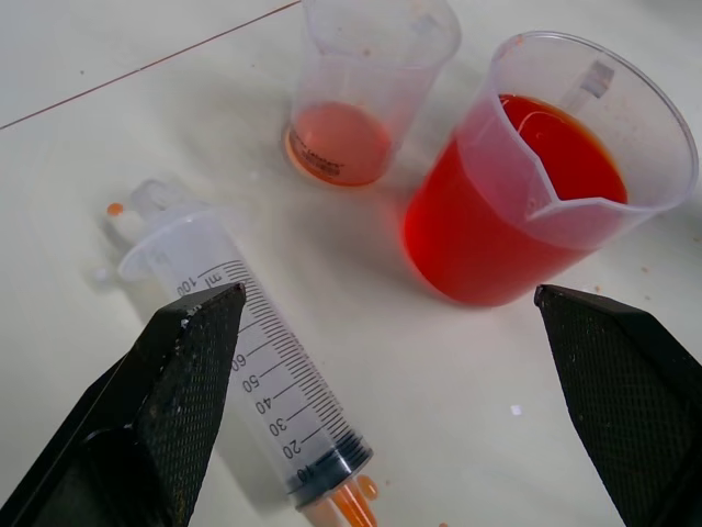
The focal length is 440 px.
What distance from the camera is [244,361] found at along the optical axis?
6.80 inches

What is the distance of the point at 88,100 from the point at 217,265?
0.494ft

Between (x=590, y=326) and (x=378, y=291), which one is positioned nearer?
(x=590, y=326)

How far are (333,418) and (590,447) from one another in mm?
110

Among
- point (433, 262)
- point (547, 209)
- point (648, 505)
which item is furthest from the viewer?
point (433, 262)

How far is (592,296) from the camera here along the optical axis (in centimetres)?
8.9

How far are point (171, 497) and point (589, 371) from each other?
74 millimetres

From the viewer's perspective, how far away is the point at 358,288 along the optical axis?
0.237 m

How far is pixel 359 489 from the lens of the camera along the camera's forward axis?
0.185m

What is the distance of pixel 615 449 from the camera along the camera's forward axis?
7.2 centimetres

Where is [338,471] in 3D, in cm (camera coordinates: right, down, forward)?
(-0.5, 7.7, 16.3)

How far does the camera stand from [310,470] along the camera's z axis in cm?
16.4

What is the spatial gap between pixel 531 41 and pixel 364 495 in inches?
8.32

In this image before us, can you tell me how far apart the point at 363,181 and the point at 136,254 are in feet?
0.435

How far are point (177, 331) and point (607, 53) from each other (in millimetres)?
218

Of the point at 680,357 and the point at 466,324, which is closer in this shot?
the point at 680,357

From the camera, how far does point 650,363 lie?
0.065 meters

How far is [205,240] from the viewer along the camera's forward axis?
0.198m

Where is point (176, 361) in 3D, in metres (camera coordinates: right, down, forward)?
(-0.027, 0.015, 0.066)

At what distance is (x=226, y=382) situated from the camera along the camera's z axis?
0.295 feet

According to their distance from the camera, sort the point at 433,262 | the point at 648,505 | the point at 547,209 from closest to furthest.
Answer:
the point at 648,505 < the point at 547,209 < the point at 433,262

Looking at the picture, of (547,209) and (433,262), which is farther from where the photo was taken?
(433,262)

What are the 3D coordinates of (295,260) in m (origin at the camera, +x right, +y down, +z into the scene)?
(-0.030, -0.002, 0.235)
